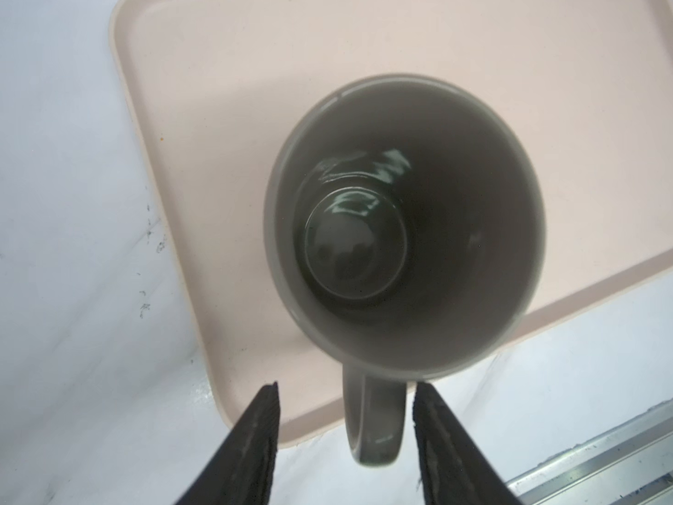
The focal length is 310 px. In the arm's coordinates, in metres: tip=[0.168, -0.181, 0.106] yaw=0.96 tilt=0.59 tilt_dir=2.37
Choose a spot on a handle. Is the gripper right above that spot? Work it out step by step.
Handle: pixel (369, 425)
Spot straight below the gripper: (345, 406)
Gap right in the picture ≈ 0.007 m
Gap up in the picture ≈ -0.003 m
Picture right, in the arm's axes = (cos(yaw), sin(yaw)) = (cos(0.96), sin(0.96)) = (0.574, 0.819)
Picture up, in the arm's axes = (-sin(yaw), cos(yaw)) = (-0.819, 0.574)
Move = gap right * picture right + gap up * picture up = 0.007 * (0.574, 0.819) + (-0.003) * (-0.819, 0.574) = (0.006, 0.004) m
Target = tip + move = (0.168, -0.181) + (0.006, 0.004) = (0.174, -0.177) m
Distance to move = sqrt(0.006^2 + 0.004^2) = 0.007 m
Lined up (within 0.02 m)? 0.007 < 0.02, so yes
